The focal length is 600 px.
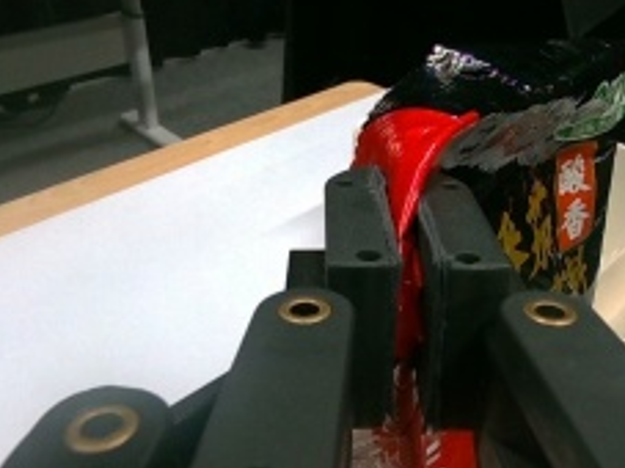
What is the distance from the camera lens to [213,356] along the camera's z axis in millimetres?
361

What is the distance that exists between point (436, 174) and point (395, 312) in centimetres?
3.8

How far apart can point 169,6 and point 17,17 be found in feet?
1.988

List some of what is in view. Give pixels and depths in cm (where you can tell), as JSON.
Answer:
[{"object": "red strip", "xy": [408, 260]}, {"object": "bag", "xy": [532, 177], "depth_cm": 14.0}]

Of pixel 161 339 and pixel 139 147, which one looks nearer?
pixel 161 339

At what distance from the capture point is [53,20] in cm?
208.7

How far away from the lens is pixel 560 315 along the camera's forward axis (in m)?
0.075

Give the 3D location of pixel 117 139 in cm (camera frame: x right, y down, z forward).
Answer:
(-64.4, -31.3, 203.4)

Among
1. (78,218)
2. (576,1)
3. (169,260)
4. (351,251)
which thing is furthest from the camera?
(78,218)

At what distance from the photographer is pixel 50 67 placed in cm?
177.4

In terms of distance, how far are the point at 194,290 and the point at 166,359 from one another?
63 millimetres

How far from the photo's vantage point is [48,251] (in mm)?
443

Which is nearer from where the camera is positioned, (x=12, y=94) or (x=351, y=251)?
(x=351, y=251)

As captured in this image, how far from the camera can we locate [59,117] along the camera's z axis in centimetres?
216.3

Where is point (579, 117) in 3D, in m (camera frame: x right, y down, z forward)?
(0.066, -0.029, 0.143)

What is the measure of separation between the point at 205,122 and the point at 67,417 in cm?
214.1

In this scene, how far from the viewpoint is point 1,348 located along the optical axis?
0.365m

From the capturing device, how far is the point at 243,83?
7.997 ft
